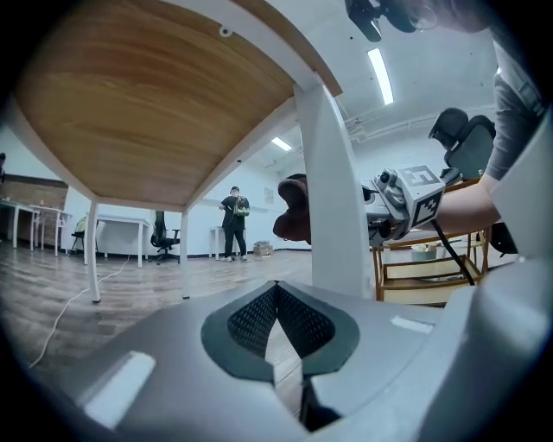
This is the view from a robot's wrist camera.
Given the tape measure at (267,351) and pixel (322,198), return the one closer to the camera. Not in this picture.
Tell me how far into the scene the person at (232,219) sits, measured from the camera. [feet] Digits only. 8.5
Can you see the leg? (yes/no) Yes.
